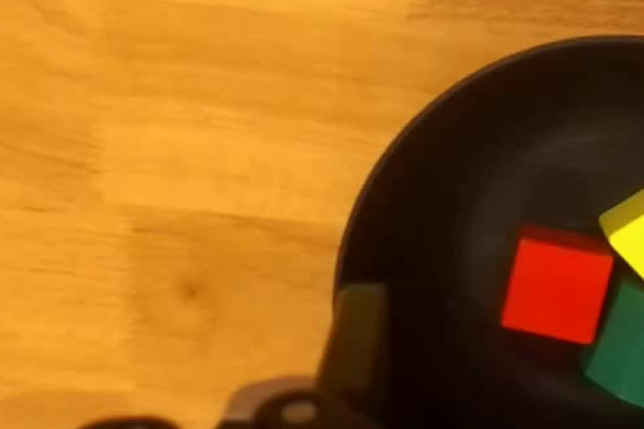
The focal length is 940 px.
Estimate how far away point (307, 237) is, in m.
0.357
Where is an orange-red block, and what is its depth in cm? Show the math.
Location: (565, 260)
Endpoints: (546, 335), (569, 233)
Size in the image = √((569 − 546)² + (335 − 233)²) = 105 px
Real size ≈ 3.8 cm
Distance = focal length × real size / size in the image = 940 × 3.8 / 105 = 34.0 cm
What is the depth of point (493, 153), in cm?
33.5
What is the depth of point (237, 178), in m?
0.353
